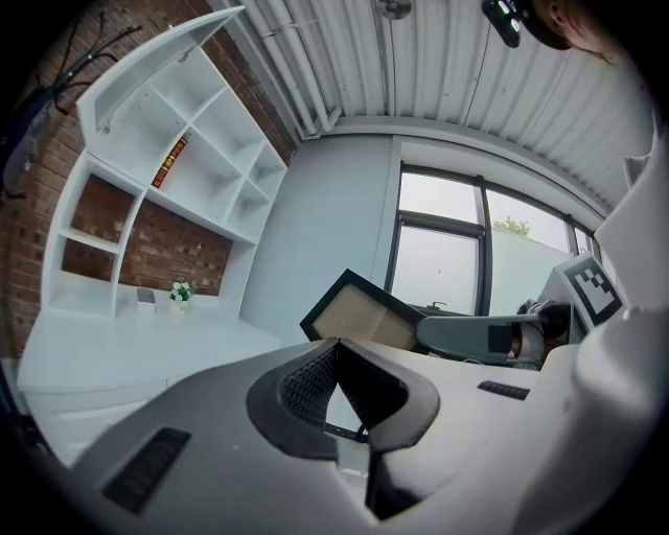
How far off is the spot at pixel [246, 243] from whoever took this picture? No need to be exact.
I'd estimate 1.0 m.
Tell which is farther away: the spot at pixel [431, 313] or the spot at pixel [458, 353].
The farther one is the spot at pixel [431, 313].
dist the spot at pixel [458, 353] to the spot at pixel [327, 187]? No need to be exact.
approx 1.5 m
